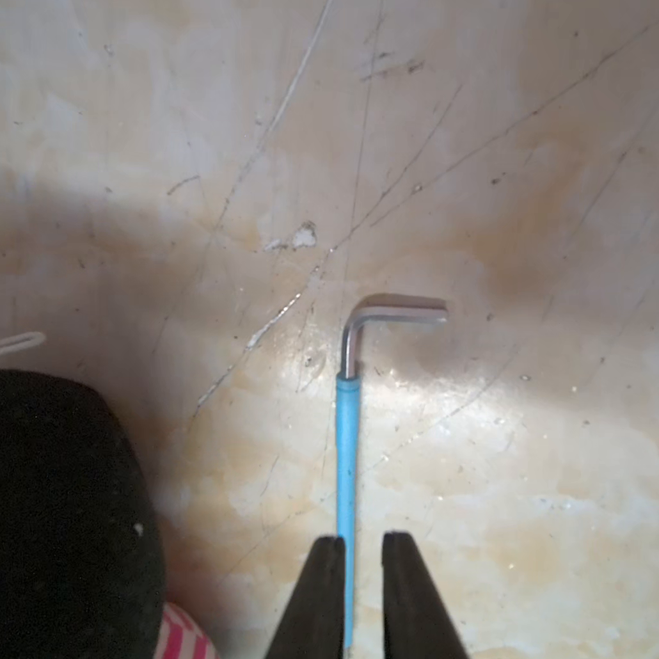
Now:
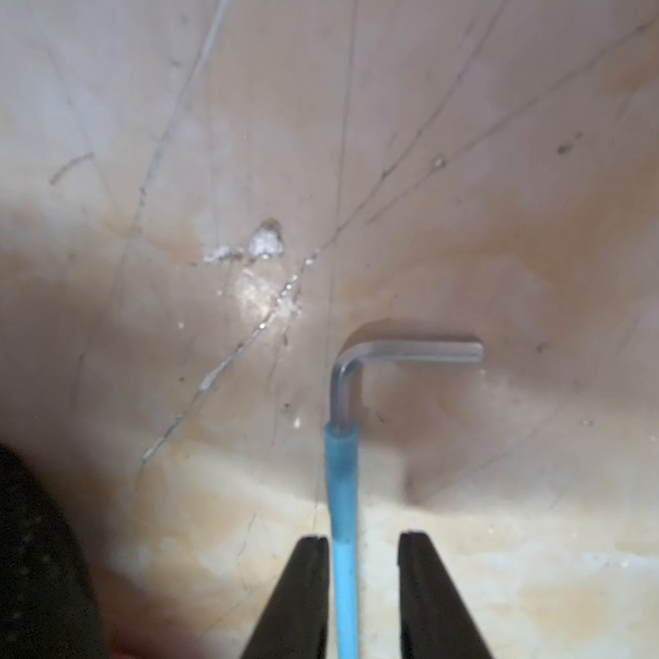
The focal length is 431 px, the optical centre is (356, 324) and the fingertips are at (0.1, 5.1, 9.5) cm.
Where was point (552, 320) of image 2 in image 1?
[495, 297]
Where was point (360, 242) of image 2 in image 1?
[366, 239]
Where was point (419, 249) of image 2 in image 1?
[405, 244]
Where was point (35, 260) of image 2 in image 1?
[147, 245]
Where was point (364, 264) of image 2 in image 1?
[368, 254]
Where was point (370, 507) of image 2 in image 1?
[367, 449]
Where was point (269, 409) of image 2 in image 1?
[296, 363]
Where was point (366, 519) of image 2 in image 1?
[364, 461]
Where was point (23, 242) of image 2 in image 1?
[141, 233]
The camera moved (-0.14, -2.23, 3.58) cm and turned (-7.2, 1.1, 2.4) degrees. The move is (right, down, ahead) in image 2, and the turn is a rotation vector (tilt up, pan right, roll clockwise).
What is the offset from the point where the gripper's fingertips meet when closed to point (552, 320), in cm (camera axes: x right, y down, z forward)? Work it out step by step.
Same point in image 1: (495, 297)
Lens distortion: small
Corrected for the turn = (495, 297) rotated by (7.2, -1.1, -2.4) degrees = (486, 237)
Shift in y = 237 - 320 = -83 px
Pixels from centre = 237 - 324 = -87 px
Depth = (focal length * move down - pixels from centre * move ahead) / shift = (431 * (-2.23) - (-87) * 3.58) / (-83) = (-961.13 - (-311.46)) / (-83) = -649.67 / (-83) = 7.8 cm
Right of the camera = (x - centre x) * depth / focal length = (552 - 356) * 7.8 / 431 = 3.5 cm
Down from the camera = (y - centre y) * depth / focal length = (320 - 324) * 7.8 / 431 = -0.1 cm
From the fingertips = (right, down, depth) - fingertips = (3.5, -0.1, 7.8) - (0.1, 5.1, 9.5) = (3.4, -5.2, -1.7) cm
Is that point where the fingertips would close? no
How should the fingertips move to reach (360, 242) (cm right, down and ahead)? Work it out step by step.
Same point in image 1: (366, 239)
Lens distortion: small
Corrected for the turn = (366, 239) rotated by (7.2, -1.1, -2.4) degrees = (353, 181)
Shift in y = 181 - 242 = -61 px
Pixels from centre = 181 - 324 = -143 px
Depth = (focal length * move down - pixels from centre * move ahead) / shift = (431 * (-2.23) - (-143) * 3.58) / (-61) = (-961.13 - (-511.94)) / (-61) = -449.19 / (-61) = 7.4 cm
Right of the camera = (x - centre x) * depth / focal length = (360 - 356) * 7.4 / 431 = 0.1 cm
Down from the camera = (y - centre y) * depth / focal length = (242 - 324) * 7.4 / 431 = -1.4 cm
From the fingertips = (right, down, depth) - fingertips = (0.1, -1.4, 7.4) - (0.1, 5.1, 9.5) = (0.0, -6.5, -2.1) cm
Is that point where the fingertips would close? no
